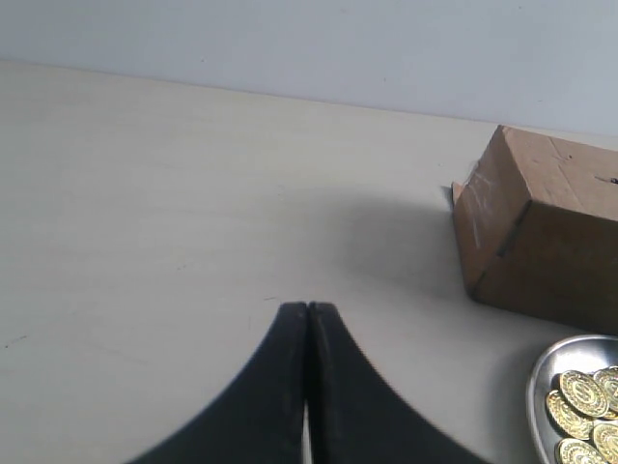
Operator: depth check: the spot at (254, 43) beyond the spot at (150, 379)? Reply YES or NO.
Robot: YES
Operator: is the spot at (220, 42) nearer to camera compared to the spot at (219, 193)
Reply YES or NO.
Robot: NO
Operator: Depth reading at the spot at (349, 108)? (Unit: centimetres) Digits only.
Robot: 68.3
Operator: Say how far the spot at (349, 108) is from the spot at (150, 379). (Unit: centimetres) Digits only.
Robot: 48.7
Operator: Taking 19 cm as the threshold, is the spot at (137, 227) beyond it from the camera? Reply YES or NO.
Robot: YES
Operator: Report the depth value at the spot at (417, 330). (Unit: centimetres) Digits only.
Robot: 36.1
